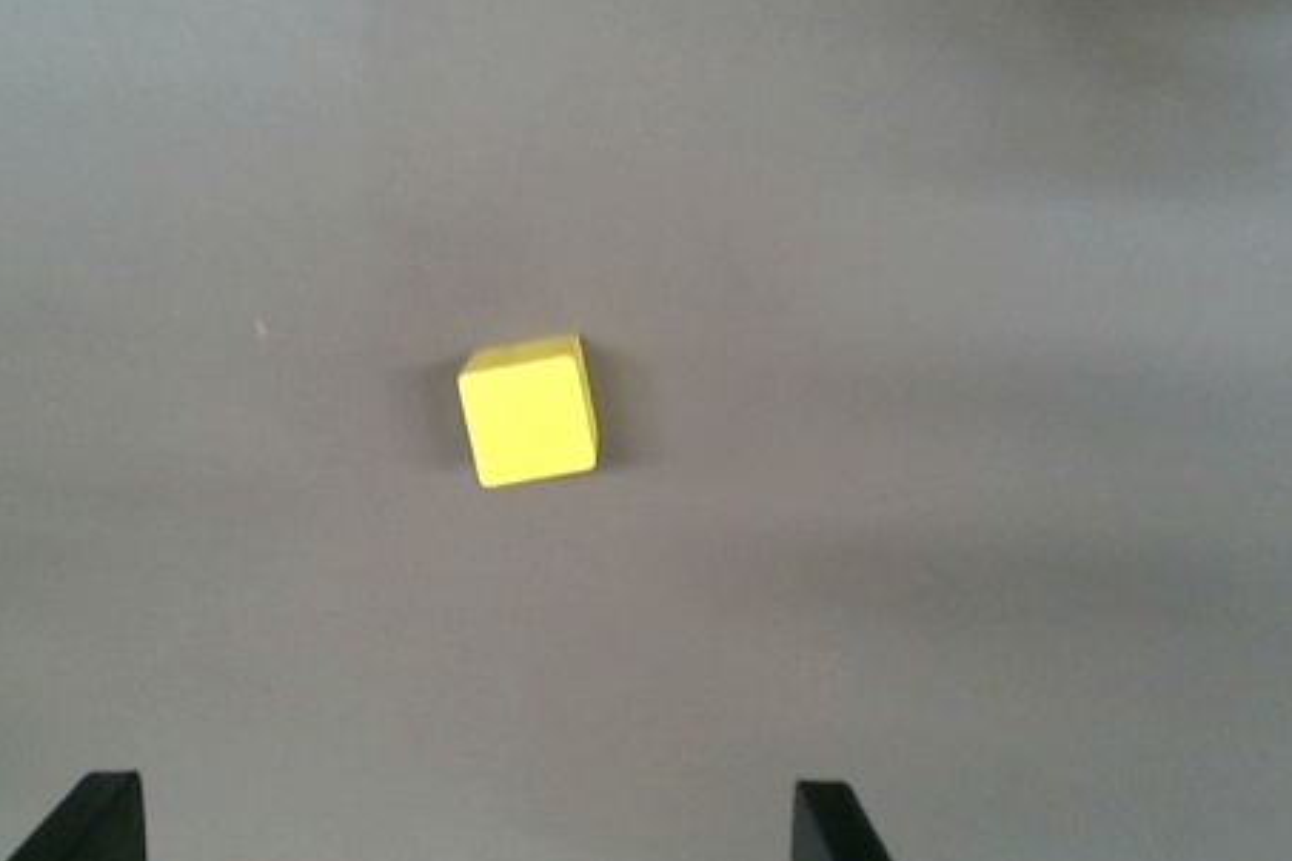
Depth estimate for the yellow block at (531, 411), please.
Approximately 0.454 metres.
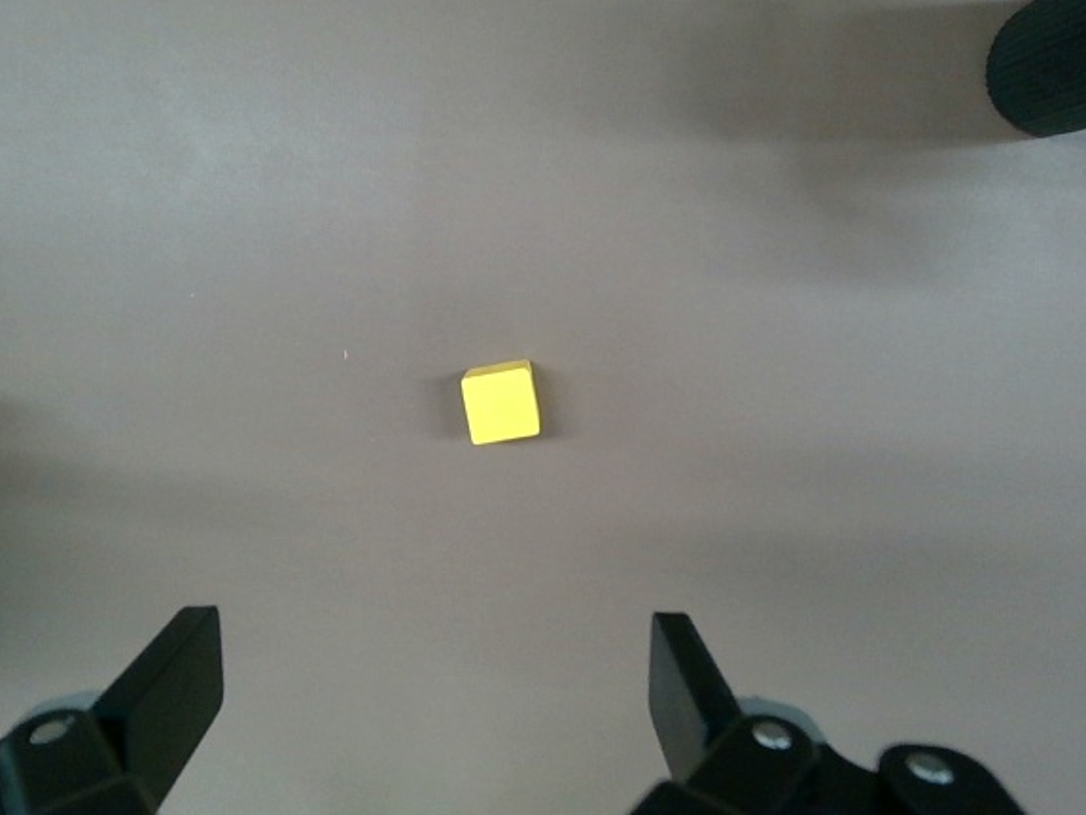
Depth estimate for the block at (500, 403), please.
Approximately 0.525 metres.
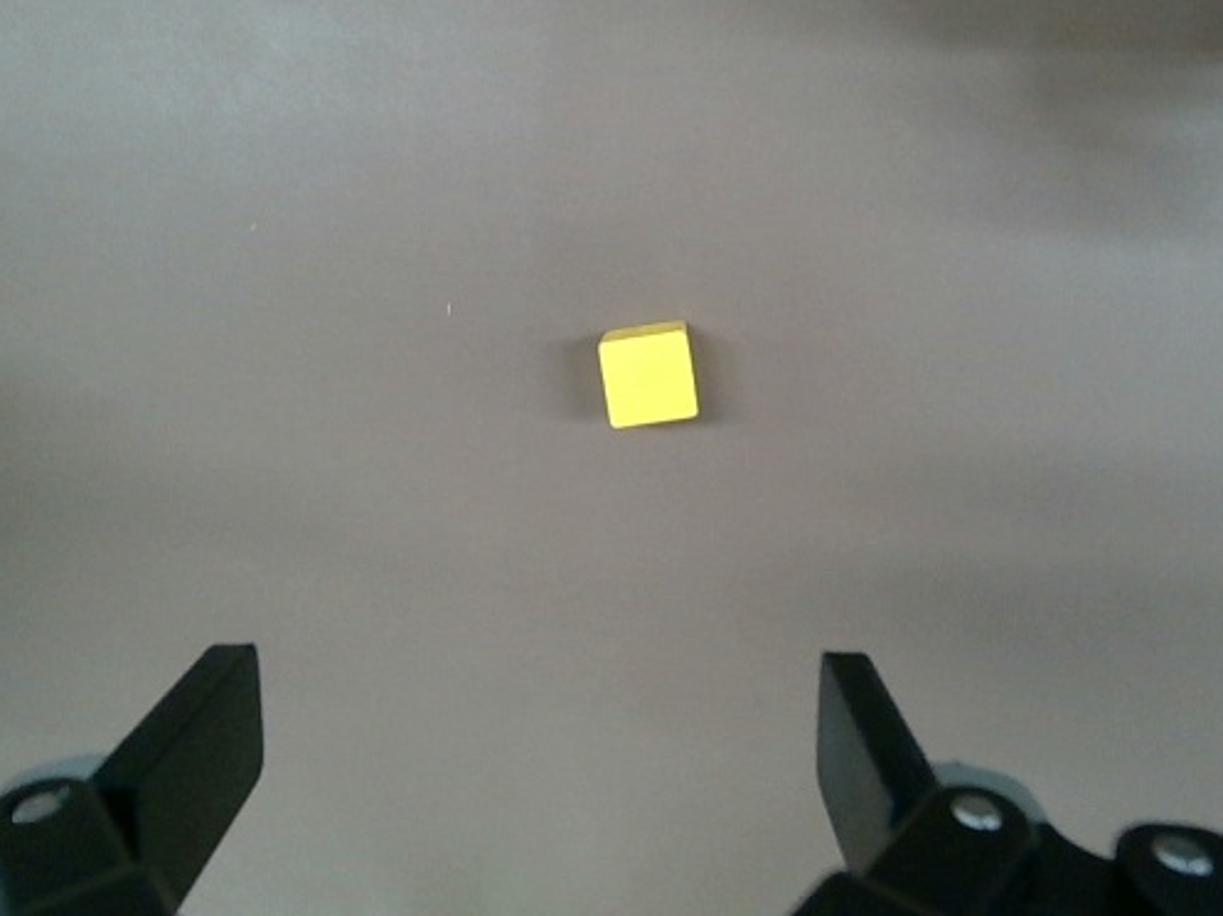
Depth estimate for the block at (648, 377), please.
Approximately 0.532 metres.
